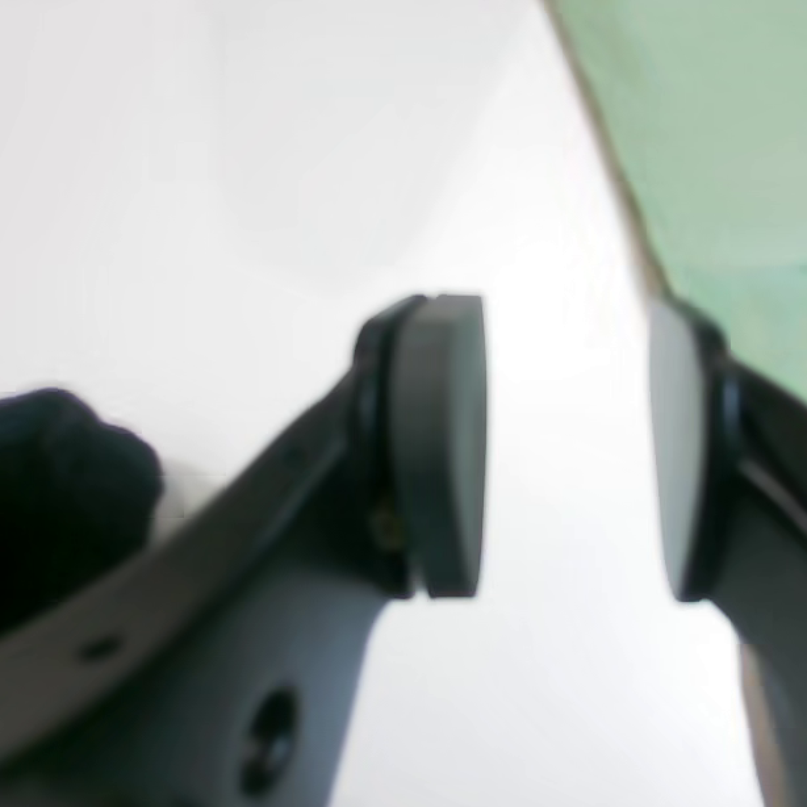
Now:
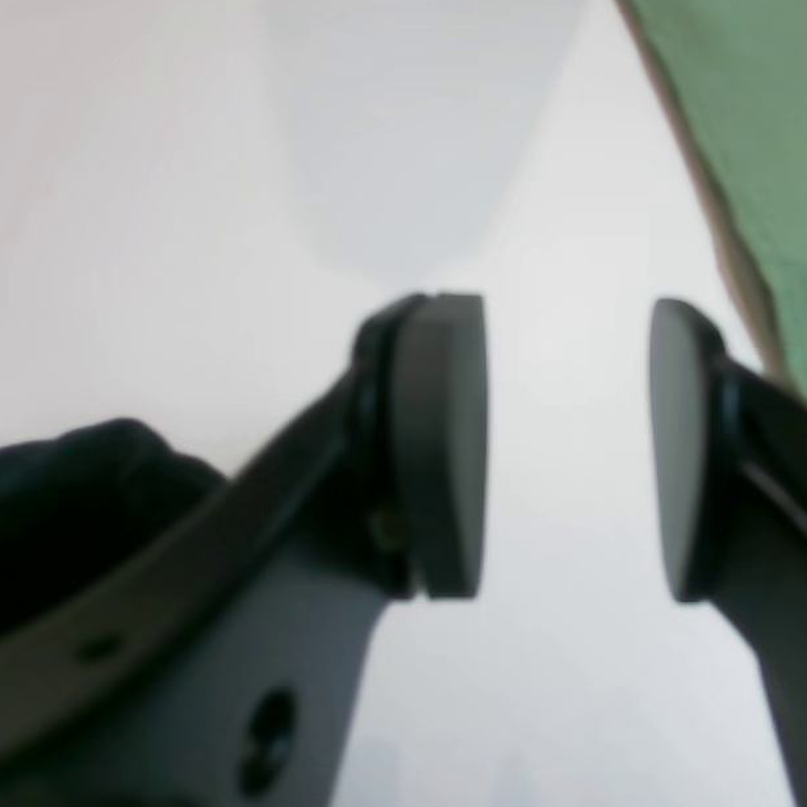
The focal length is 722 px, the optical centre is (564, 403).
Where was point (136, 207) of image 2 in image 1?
[70, 209]
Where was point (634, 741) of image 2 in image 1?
[527, 714]
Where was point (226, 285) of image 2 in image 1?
[156, 286]
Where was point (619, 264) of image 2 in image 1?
[537, 273]
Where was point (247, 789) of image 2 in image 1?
on the gripper
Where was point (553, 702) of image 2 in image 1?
[453, 678]
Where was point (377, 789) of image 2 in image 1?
hidden
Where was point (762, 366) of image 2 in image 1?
hidden
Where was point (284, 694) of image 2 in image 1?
on the gripper
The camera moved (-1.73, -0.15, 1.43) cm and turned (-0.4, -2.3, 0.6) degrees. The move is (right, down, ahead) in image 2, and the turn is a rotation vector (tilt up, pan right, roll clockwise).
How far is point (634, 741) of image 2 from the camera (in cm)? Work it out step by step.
Match in image 1: (527, 714)
Lens distortion: small
With the camera's turn undone = (527, 714) rotated by (0.4, 2.3, -0.6) degrees = (559, 708)
Parallax in x = 559 - 634 = -75 px
Pixels from centre = 559 - 564 = -5 px
Depth = (focal length · move right - pixels from centre · move ahead) / parallax = (722 · (-1.73) - (-5) · 1.43) / (-75) = (-1249.06 - (-7.15)) / (-75) = -1241.91 / (-75) = 16.6 cm
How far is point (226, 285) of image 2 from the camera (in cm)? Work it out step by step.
Match in image 1: (156, 286)
Lens distortion: small
With the camera's turn undone = (156, 286) rotated by (0.4, 2.3, -0.6) degrees = (192, 287)
Parallax in x = 192 - 226 = -34 px
Pixels from centre = 192 - 564 = -372 px
Depth = (focal length · move right - pixels from centre · move ahead) / parallax = (722 · (-1.73) - (-372) · 1.43) / (-34) = (-1249.06 - (-531.96)) / (-34) = -717.1 / (-34) = 21.1 cm
